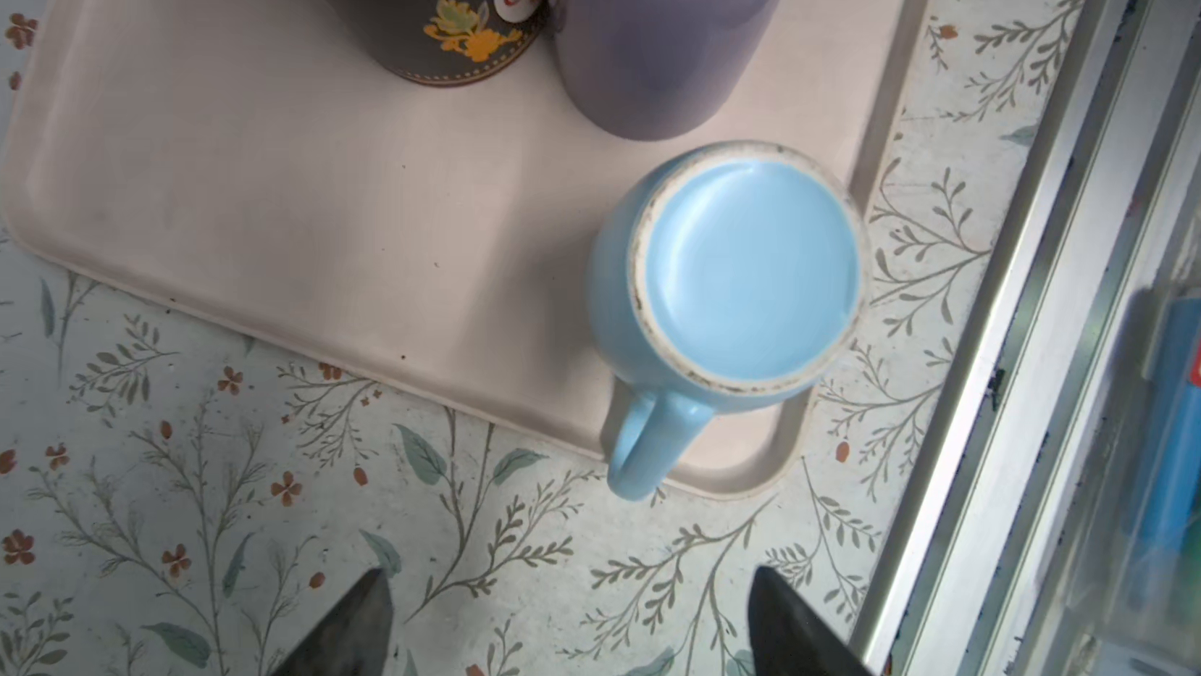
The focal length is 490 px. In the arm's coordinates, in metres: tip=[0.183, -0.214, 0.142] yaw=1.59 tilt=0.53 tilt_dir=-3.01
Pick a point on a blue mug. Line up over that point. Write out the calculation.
Blue mug: pixel (729, 255)
Where the gripper would land: (584, 458)
Gap right in the image ≈ 0.038 m
Gap up in the image ≈ 0.065 m
Image right, in the arm's axes = (cos(yaw), sin(yaw)) = (cos(1.59), sin(1.59)) = (-0.019, 1.000)
Image up, in the arm's axes = (-sin(yaw), cos(yaw)) = (-1.000, -0.019)
Move = gap right × image right + gap up × image up = 0.038 × (-0.019, 1.000) + 0.065 × (-1.000, -0.019) = (-0.066, 0.037) m
Goal = tip + move = (0.183, -0.214) + (-0.066, 0.037) = (0.117, -0.177) m
Distance to move = √((-0.066)² + 0.037²) = 0.076 m
Lined up already (within 0.02 m)? 0.076 ≥ 0.02, so no
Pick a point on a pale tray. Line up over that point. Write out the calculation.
Pale tray: pixel (371, 219)
Where the gripper would land: (584, 458)
Gap right in the image ≈ -0.099 m
Gap up in the image ≈ 0.101 m
Image right, in the arm's axes = (cos(yaw), sin(yaw)) = (cos(1.59), sin(1.59)) = (-0.019, 1.000)
Image up, in the arm's axes = (-sin(yaw), cos(yaw)) = (-1.000, -0.019)
Move = gap right × image right + gap up × image up = -0.099 × (-0.019, 1.000) + 0.101 × (-1.000, -0.019) = (-0.099, -0.101) m
Goal = tip + move = (0.183, -0.214) + (-0.099, -0.101) = (0.084, -0.315) m
Distance to move = √((-0.099)² + (-0.101)²) = 0.141 m
Lined up already (within 0.02 m)? 0.141 ≥ 0.02, so no
